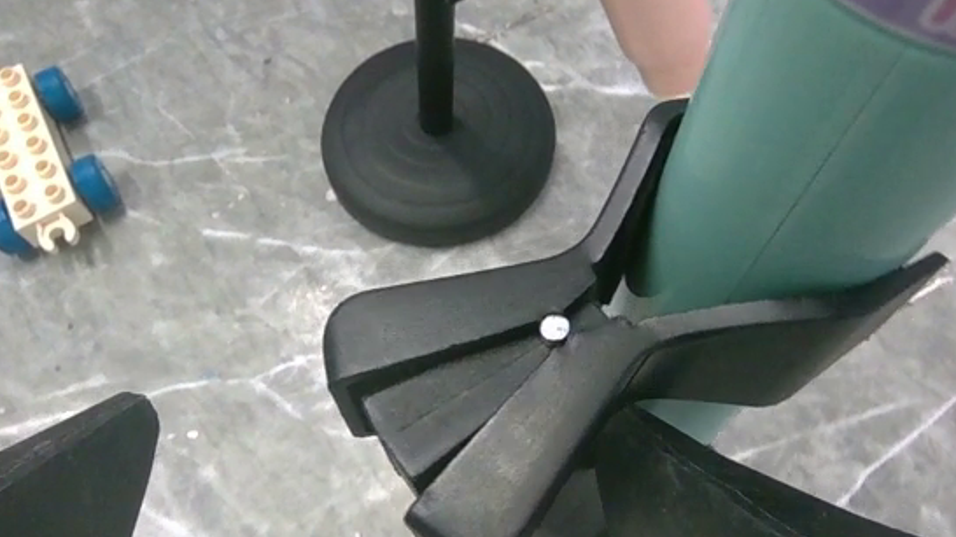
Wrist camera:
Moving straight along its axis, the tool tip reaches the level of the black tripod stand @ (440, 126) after 21.8 cm.
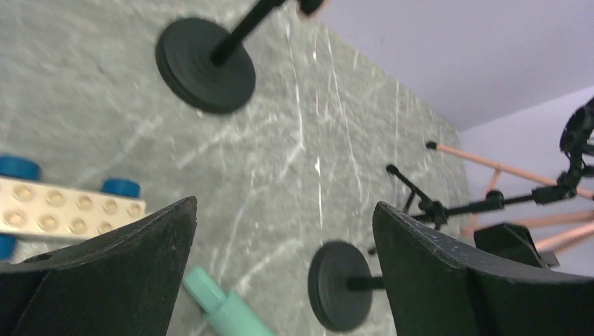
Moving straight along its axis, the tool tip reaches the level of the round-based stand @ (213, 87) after 18.7 cm.
